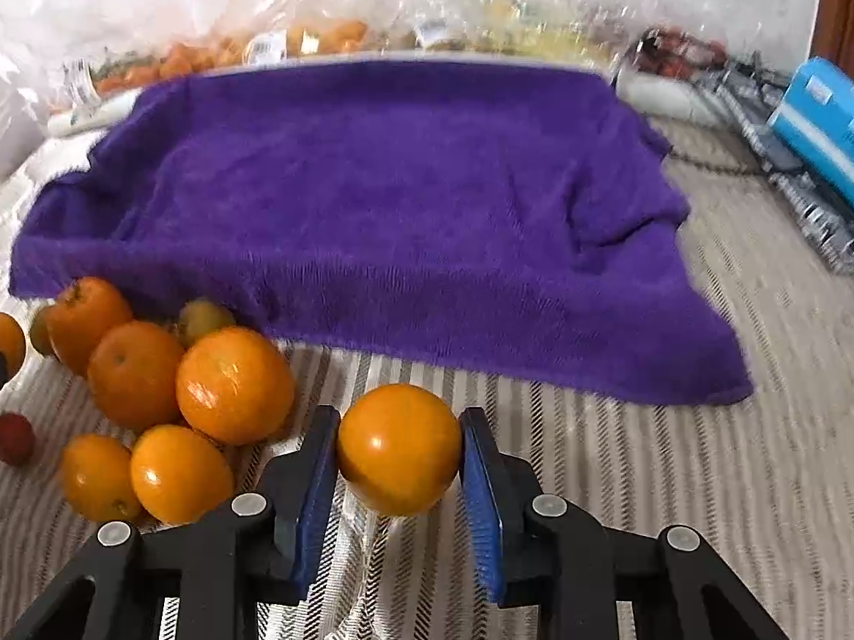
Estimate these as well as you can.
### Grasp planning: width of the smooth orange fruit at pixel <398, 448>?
3.0 centimetres

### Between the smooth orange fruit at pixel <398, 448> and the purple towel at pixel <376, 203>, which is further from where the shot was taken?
the purple towel

